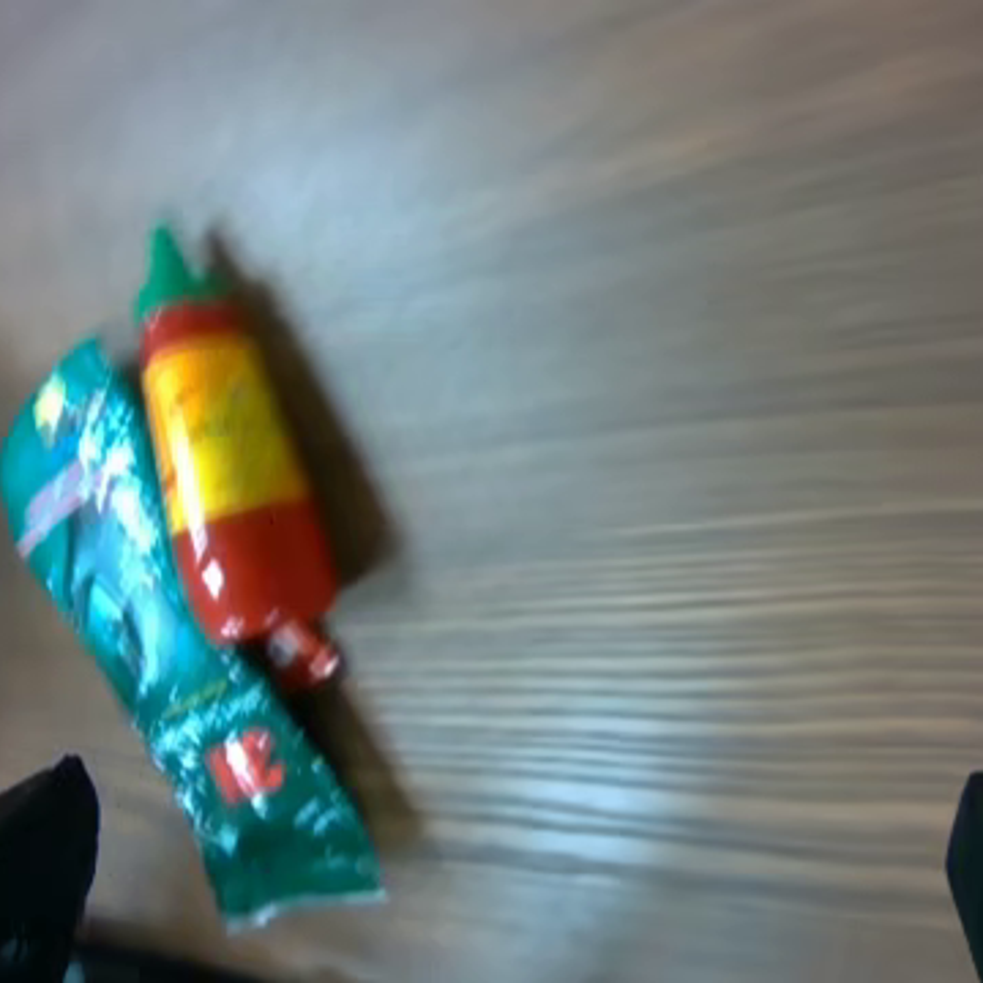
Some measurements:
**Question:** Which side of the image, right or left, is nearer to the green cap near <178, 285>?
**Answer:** left

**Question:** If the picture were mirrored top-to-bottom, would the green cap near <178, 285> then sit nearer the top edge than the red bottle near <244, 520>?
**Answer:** no

